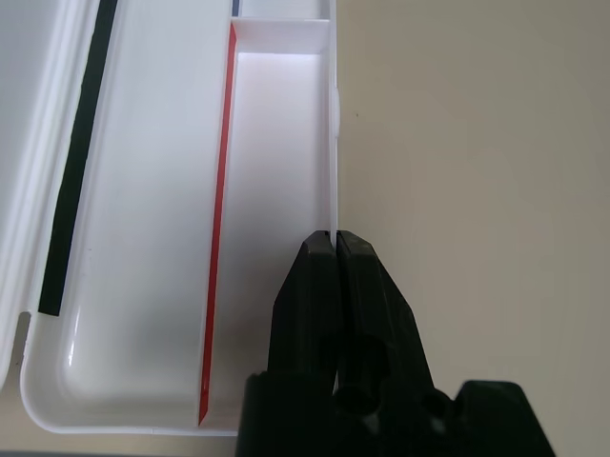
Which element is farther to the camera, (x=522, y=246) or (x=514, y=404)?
(x=522, y=246)

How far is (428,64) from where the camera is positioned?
135mm

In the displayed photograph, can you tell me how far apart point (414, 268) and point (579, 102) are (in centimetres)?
8.6

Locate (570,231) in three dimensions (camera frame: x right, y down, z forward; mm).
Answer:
(87, 1, 120)

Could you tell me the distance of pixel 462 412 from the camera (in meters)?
0.060

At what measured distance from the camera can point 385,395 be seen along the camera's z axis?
0.208 ft

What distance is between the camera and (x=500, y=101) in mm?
131

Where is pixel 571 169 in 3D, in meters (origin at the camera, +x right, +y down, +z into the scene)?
(0.091, -0.019, 0.125)

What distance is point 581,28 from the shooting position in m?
0.139

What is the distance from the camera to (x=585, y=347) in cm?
11.0

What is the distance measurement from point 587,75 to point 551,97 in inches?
0.65

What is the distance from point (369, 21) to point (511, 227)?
0.092m

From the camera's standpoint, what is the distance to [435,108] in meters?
0.130

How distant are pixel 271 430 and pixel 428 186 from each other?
0.305 ft

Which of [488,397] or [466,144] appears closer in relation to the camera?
[488,397]

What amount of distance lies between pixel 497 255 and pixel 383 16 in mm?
97

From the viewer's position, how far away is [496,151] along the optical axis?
0.415ft

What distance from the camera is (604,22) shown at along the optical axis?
13.8cm

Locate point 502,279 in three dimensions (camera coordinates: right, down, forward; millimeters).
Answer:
(63, 16, 116)

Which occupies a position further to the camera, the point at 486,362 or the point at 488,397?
the point at 486,362
